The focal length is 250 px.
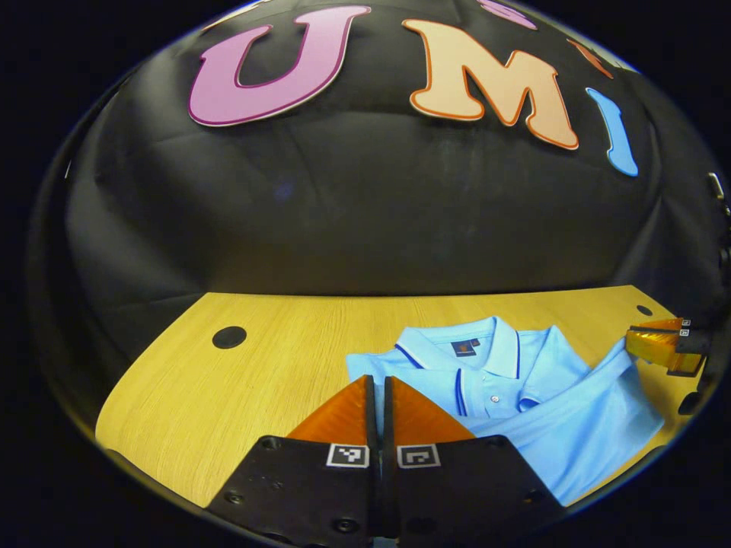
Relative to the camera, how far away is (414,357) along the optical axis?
238mm

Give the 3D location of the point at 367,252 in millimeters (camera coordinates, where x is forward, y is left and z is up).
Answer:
(350, -2, 36)

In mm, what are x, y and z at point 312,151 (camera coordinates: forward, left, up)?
(288, 75, 189)

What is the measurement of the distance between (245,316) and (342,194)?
0.24 meters

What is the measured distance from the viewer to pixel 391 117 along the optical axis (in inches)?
10.57

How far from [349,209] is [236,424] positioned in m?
0.32

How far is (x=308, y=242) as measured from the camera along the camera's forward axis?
34.2cm

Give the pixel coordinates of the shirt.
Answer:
[550,418]

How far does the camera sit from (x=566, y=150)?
0.27 m

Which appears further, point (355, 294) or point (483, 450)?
point (355, 294)

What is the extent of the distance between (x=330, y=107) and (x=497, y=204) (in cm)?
29.4

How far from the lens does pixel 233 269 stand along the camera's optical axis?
0.36 m

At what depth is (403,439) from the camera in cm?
7.9

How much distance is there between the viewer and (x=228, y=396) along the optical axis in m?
0.19

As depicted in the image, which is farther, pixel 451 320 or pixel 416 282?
pixel 416 282

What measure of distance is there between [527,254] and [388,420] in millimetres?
388

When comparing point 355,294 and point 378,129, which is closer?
point 378,129

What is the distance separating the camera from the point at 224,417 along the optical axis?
0.534 ft
